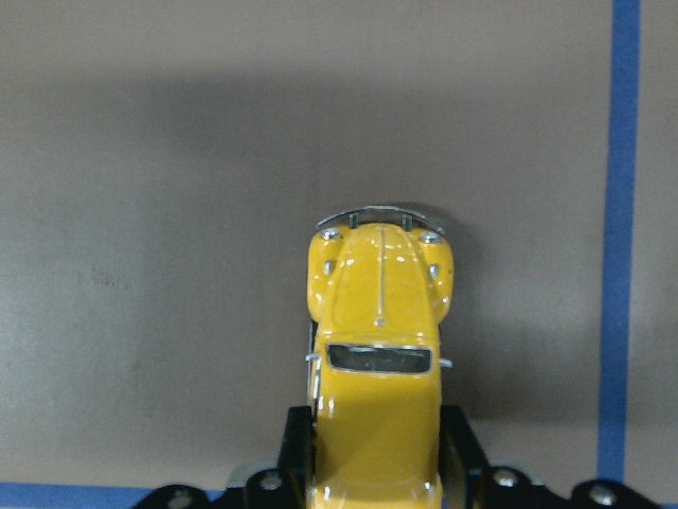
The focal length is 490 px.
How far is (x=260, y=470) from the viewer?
0.12m

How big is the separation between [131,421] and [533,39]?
206 mm

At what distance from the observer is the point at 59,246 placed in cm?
18.4

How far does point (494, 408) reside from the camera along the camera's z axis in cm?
18.3

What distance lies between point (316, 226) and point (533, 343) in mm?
91

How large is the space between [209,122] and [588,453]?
7.38 inches

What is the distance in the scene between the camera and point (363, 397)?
0.14 meters

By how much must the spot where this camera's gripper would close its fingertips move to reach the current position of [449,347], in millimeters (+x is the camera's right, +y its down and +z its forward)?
(28, -24, 22)

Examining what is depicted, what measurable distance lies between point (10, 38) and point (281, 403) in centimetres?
17.0

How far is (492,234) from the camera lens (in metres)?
0.18

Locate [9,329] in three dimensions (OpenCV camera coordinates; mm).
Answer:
(-127, 29, 186)

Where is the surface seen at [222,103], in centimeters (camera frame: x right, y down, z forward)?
(-4.5, -5.6, 18.1)

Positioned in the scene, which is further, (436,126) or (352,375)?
(436,126)

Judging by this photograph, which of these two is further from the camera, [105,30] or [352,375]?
[105,30]

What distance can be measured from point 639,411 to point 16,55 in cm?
26.8

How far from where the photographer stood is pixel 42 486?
18.7cm

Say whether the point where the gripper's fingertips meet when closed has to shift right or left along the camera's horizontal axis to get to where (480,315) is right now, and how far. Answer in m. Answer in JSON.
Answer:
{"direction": "right", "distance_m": 0.039}

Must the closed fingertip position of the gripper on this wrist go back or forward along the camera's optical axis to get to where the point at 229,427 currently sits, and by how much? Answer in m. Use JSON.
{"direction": "forward", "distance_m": 0.025}

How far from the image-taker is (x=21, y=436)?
18.7 cm

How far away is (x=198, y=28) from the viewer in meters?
0.18

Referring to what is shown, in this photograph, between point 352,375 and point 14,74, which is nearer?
point 352,375

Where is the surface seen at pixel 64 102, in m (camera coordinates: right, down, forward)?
(-0.104, -0.057, 0.182)

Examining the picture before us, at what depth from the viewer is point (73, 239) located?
0.18 meters

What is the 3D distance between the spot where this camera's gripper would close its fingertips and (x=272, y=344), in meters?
0.05

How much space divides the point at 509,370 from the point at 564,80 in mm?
108
